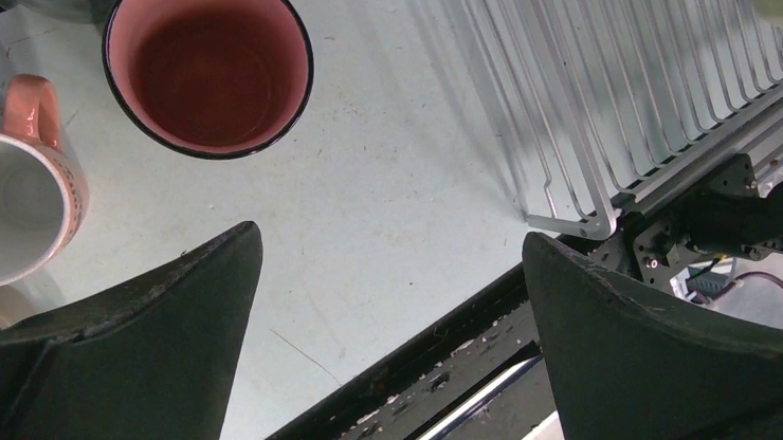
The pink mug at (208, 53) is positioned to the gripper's left.
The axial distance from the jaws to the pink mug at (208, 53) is 17.9 centimetres.
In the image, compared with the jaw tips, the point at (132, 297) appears lower.
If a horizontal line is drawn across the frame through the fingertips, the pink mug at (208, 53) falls above it.
